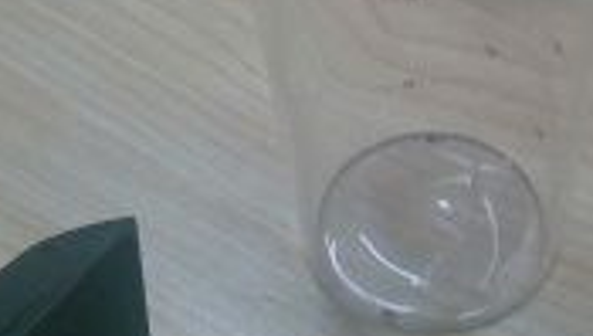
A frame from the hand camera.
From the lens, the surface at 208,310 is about 6.4 inches away.
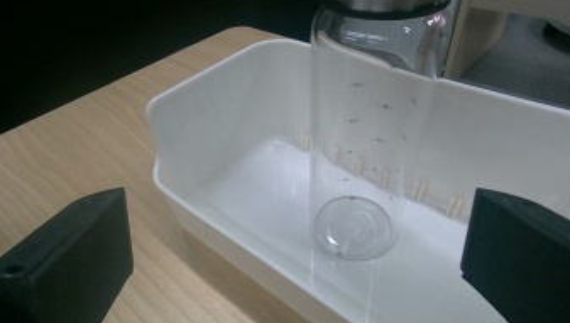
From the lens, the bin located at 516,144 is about 8.4 inches away.
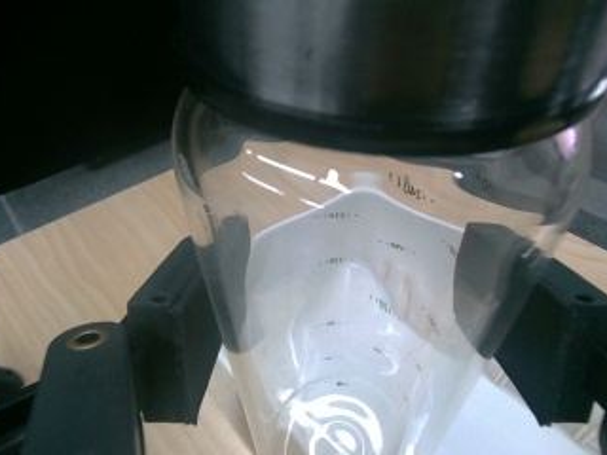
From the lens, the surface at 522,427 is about 9.5 inches away.
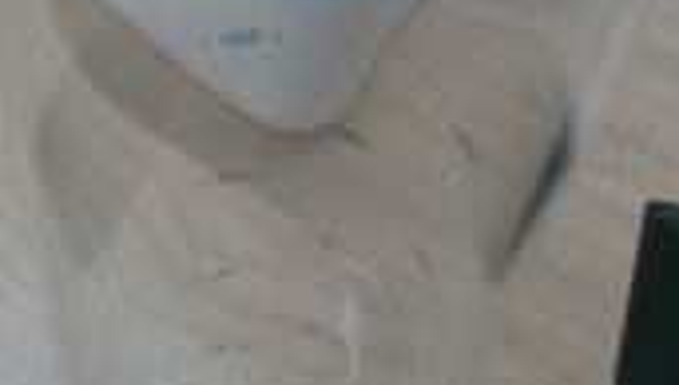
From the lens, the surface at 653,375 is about 4.0 inches away.
